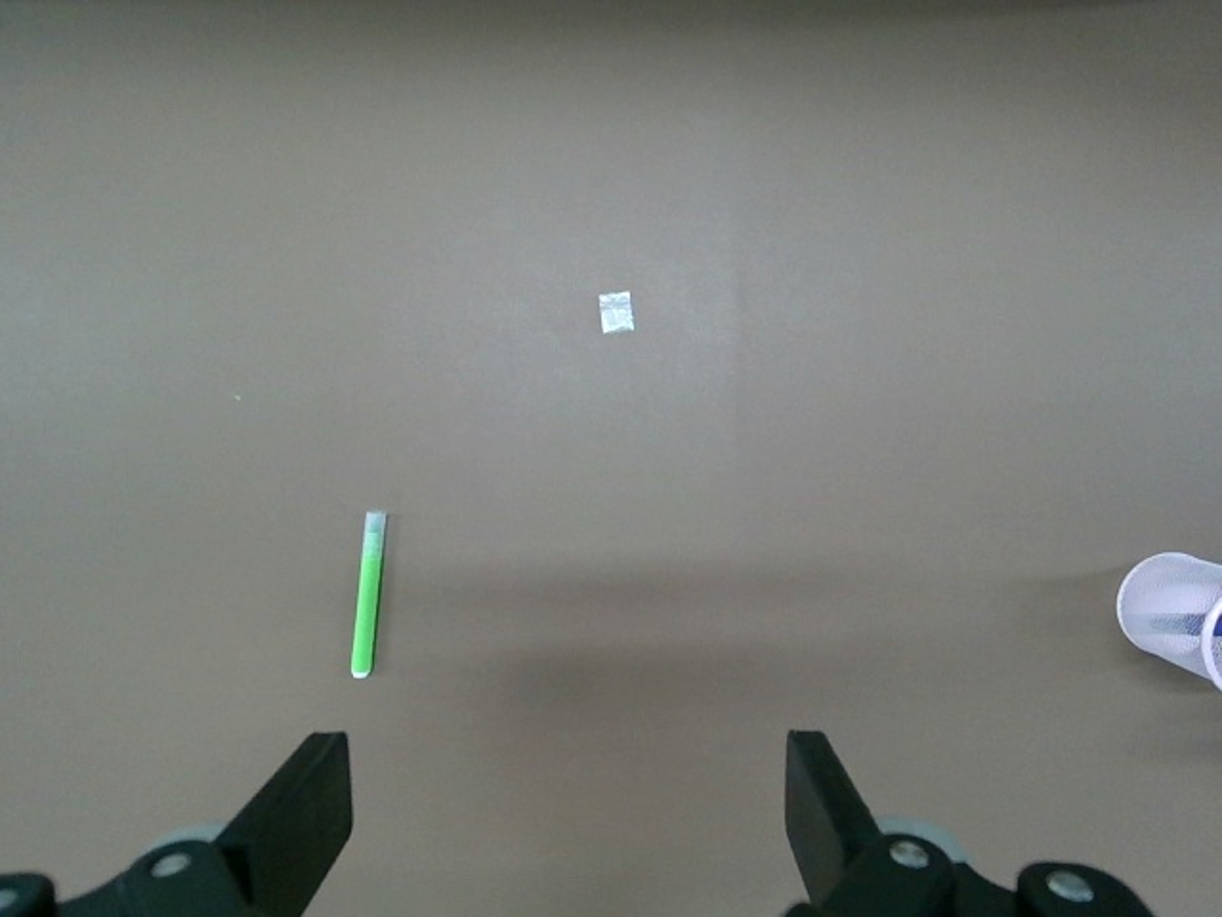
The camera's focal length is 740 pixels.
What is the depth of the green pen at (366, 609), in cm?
59.0
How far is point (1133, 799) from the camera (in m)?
0.58
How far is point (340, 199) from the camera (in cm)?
57.0
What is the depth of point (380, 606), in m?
0.59
